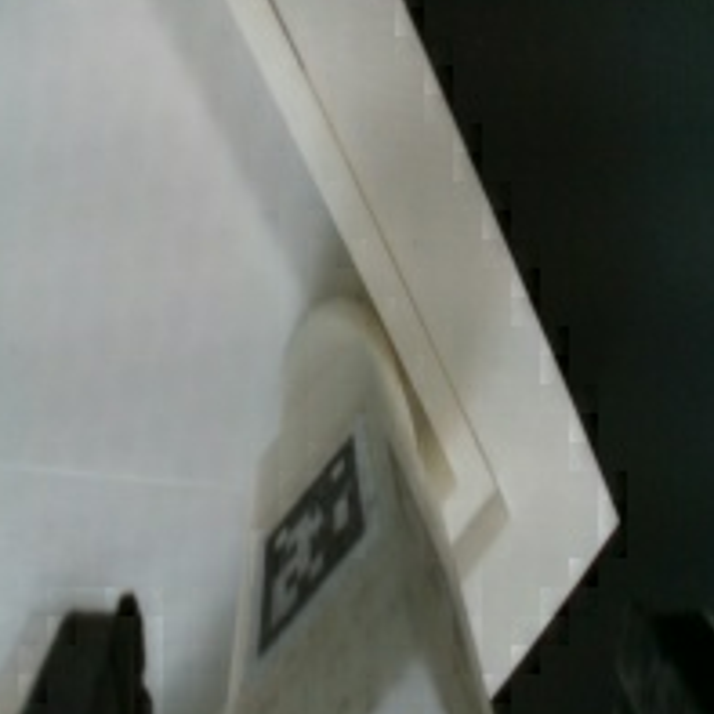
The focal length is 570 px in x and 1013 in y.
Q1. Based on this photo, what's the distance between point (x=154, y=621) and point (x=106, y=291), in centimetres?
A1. I'd say 5.6cm.

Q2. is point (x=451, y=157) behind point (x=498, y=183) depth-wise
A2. No

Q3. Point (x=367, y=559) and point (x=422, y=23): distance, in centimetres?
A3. About 9.2cm apart.

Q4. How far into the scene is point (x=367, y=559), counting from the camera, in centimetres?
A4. Roughly 8.0cm from the viewpoint.

